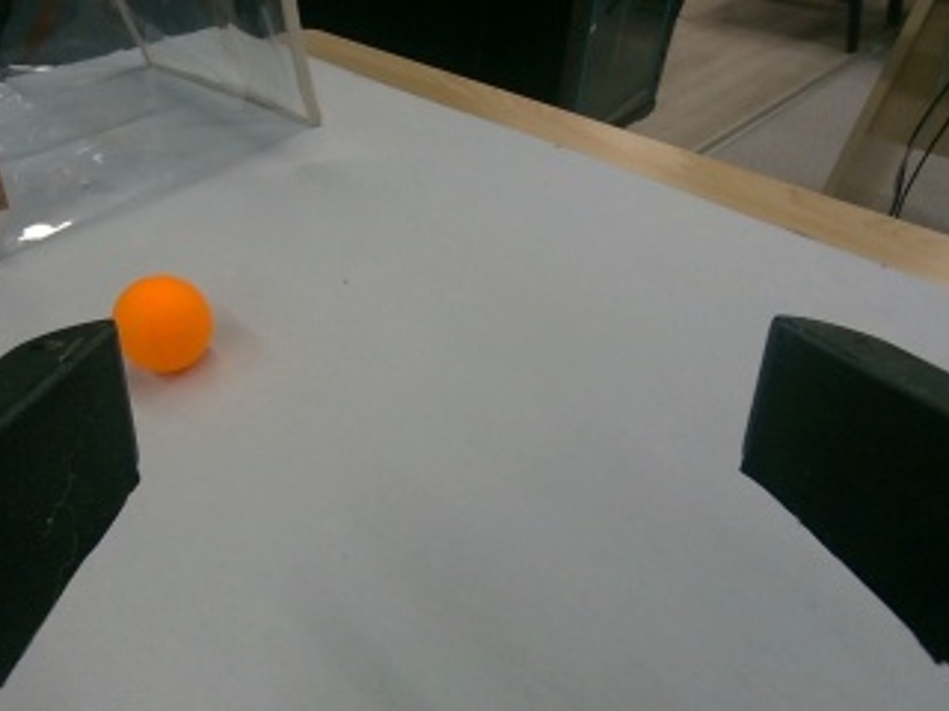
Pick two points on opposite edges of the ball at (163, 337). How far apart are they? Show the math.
Physical size: about 4.1 cm
Edge pixels: (163, 274), (163, 374)
Size in the image = 374 - 274 = 100 px
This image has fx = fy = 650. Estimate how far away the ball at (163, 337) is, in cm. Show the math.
Distance = focal length * physical size / size in the image = 650 * 4.1 / 100 = 26.6 cm
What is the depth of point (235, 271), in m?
0.332
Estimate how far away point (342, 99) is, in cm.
50.0
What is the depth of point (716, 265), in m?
0.333
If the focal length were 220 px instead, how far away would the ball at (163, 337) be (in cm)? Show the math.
Distance = focal length * physical size / size in the image = 220 * 4.1 / 100 = 9.0 cm
